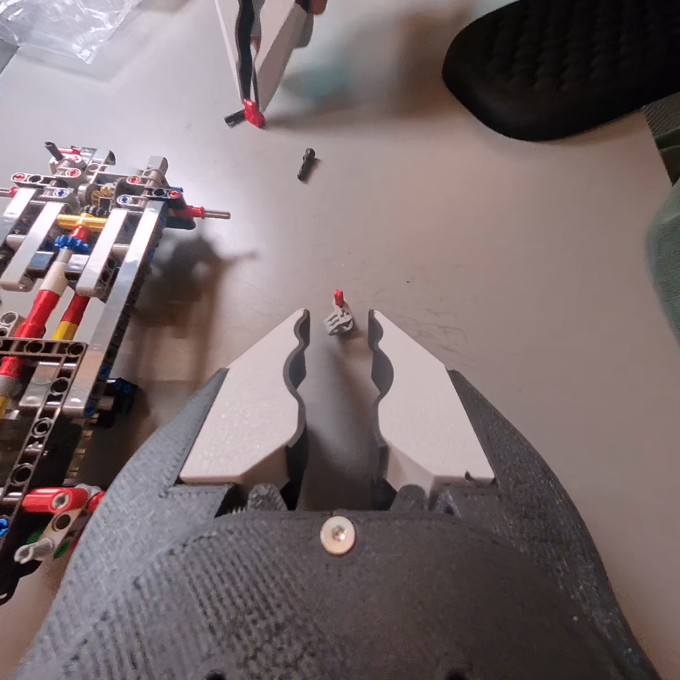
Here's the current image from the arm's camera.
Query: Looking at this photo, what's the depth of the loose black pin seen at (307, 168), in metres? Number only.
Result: 0.204
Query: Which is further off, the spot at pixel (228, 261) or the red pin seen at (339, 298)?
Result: spot at pixel (228, 261)
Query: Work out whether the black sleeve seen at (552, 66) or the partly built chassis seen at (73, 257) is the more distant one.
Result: black sleeve
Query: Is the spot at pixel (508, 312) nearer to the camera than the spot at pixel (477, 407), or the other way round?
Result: spot at pixel (477, 407)
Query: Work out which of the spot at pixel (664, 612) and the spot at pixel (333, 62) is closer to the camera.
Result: spot at pixel (664, 612)
